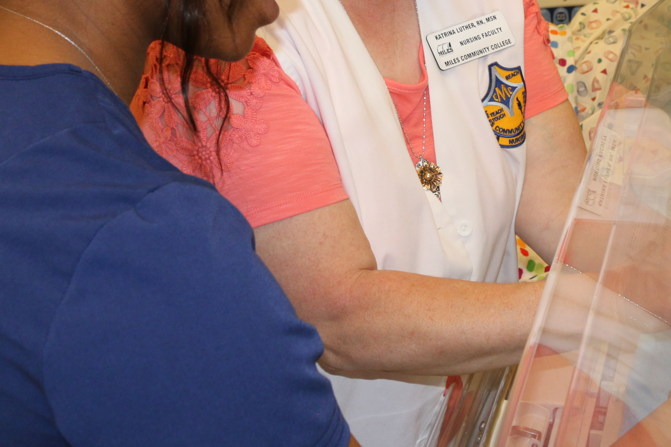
(1) i need the depth for the name badge
Give it in centimeters. Roughly is fine.
Solution: The camera is 121 cm from the name badge.
(2) Looking at this picture, how long is the name badge in centimeters? Roughly is fine.
Solution: Estimated 8 cm.
